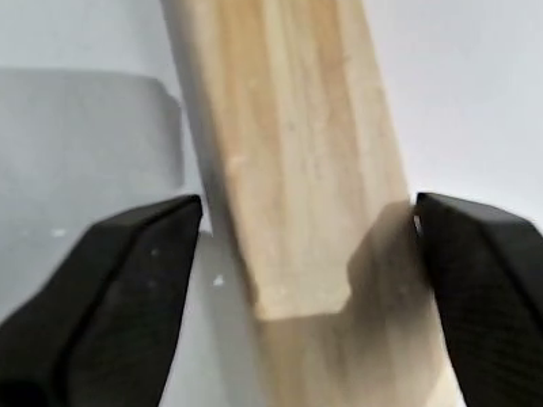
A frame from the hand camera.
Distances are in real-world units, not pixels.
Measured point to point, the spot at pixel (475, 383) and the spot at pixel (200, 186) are 75 millimeters apart.
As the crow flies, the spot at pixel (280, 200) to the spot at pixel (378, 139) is 27 millimeters.
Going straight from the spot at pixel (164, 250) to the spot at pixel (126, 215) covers 11 millimeters.
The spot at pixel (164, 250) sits 81 millimeters from the camera.
